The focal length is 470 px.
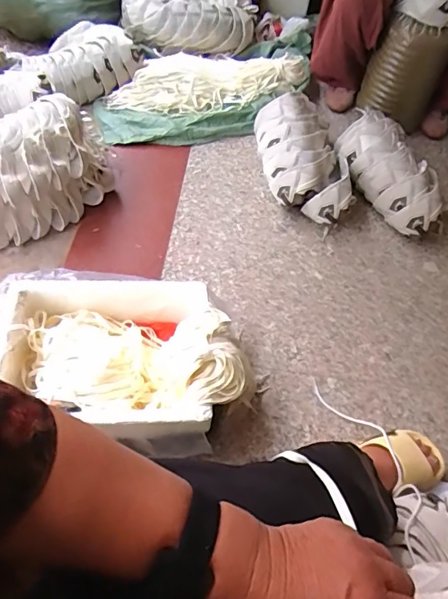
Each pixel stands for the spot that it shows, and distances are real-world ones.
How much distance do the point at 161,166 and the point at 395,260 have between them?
2.114 ft

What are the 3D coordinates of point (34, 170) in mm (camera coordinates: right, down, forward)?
(-404, -274, 986)

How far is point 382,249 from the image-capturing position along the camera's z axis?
1137mm

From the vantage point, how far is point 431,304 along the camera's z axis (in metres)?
1.06

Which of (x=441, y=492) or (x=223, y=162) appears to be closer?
(x=441, y=492)

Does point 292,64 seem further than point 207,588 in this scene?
Yes

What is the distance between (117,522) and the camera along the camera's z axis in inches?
11.44

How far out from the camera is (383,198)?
1.11 metres

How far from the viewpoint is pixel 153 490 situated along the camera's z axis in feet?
0.99

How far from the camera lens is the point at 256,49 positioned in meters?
1.45

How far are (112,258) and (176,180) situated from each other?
278 millimetres

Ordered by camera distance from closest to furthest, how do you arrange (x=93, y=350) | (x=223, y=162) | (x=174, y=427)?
1. (x=174, y=427)
2. (x=93, y=350)
3. (x=223, y=162)

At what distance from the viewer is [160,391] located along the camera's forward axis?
0.81 meters

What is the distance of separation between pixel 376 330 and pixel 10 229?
846 mm

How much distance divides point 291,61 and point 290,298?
29.27 inches

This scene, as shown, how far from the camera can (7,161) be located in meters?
0.96

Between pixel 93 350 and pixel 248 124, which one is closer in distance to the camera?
pixel 93 350

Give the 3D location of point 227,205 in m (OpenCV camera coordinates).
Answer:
(0.009, -0.240, 1.181)

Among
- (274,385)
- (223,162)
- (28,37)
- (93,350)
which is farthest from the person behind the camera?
(28,37)

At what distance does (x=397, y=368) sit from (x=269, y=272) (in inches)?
13.33

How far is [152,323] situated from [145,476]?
625 millimetres

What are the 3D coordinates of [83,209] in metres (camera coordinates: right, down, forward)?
(-0.349, -0.224, 1.154)

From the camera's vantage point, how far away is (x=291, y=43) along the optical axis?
1.45 meters
